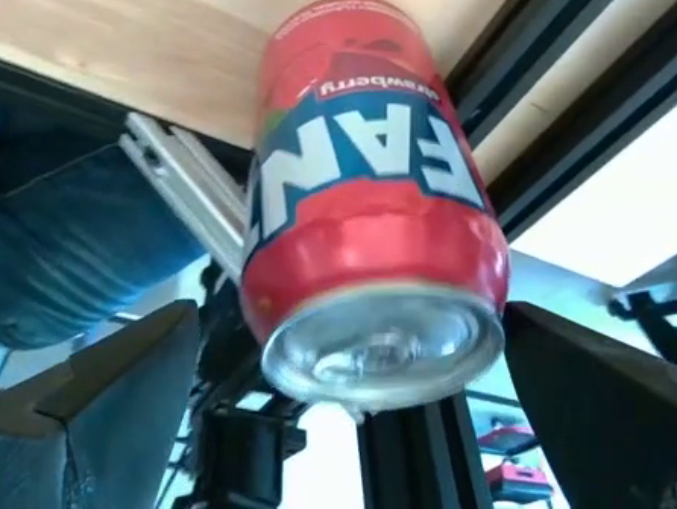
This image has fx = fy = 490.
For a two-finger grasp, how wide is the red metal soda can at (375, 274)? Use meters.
0.060 meters
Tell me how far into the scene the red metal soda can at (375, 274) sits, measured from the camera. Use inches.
3.9 inches
